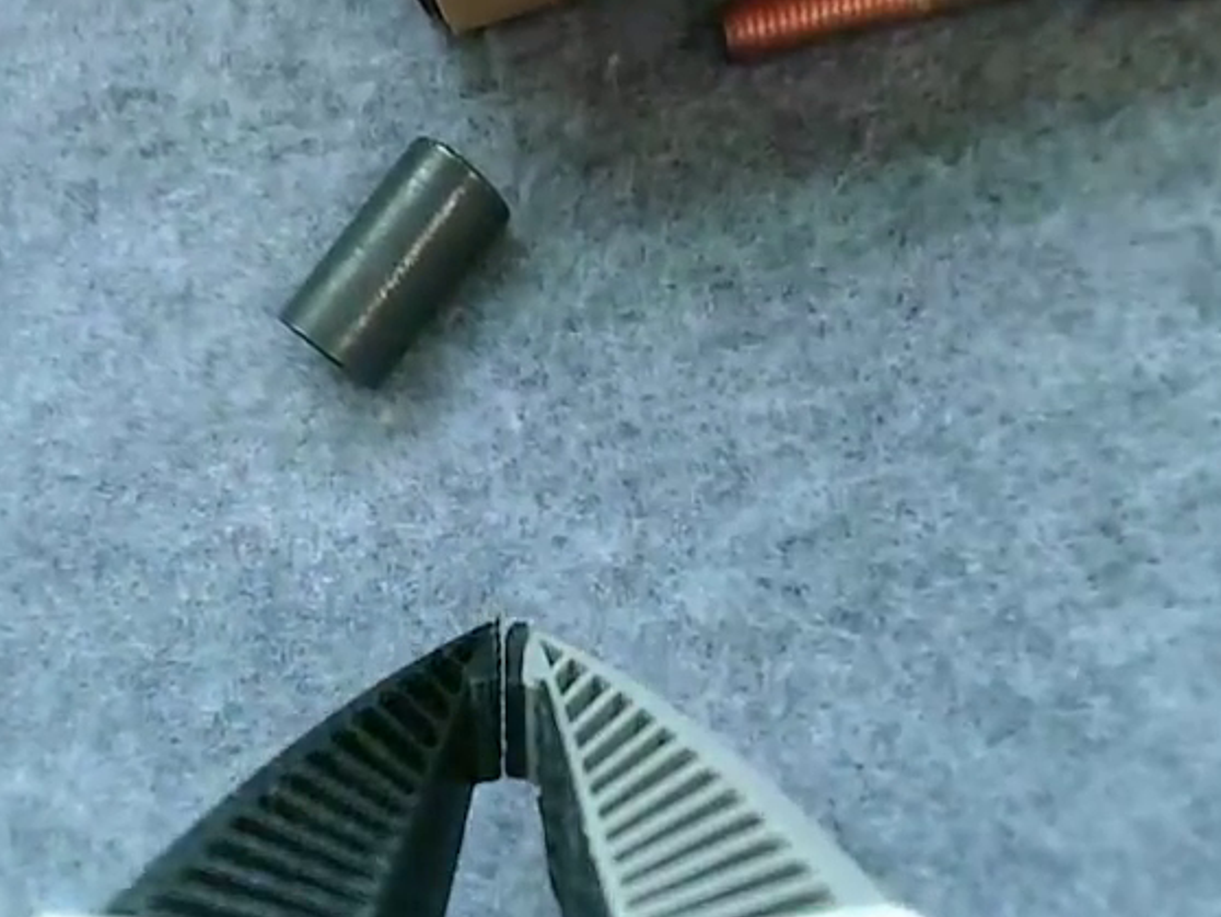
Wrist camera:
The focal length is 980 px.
To grasp the loose dark sleeve seen at (392, 261), what opening width is needed, in meters? Digits only.

0.017

Whats the length of the loose dark sleeve seen at (392, 261)
Measure in meters. Digits only.

0.033

How far does the camera sit from the loose dark sleeve seen at (392, 261), in meters? Digits only.

0.139

